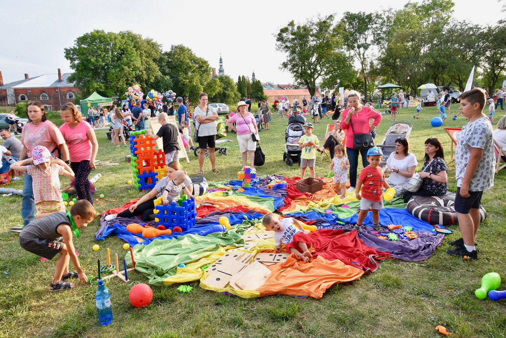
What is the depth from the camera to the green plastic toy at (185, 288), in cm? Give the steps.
Opposite edges: (176, 288), (193, 288)
True size parallel to the image plane ≈ 18.6 cm
Apparent size = 193 - 176 = 17 px
Focal length ≈ 320 px
Distance = focal length · true size / apparent size = 320 · 18.6 / 17 = 350.1 cm
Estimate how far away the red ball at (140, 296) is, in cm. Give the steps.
Opposite edges: (140, 283), (140, 307)
True size parallel to the image plane ≈ 25.7 cm
Apparent size = 307 - 283 = 24 px
Distance = focal length · true size / apparent size = 320 · 25.7 / 24 = 342.7 cm
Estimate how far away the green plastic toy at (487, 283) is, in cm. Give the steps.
Opposite edges: (475, 294), (499, 275)
True size parallel to the image plane ≈ 31.7 cm
Apparent size = √((499 - 475)² + (294 - 275)²) = 31 px
Distance = focal length · true size / apparent size = 320 · 31.7 / 31 = 327.2 cm
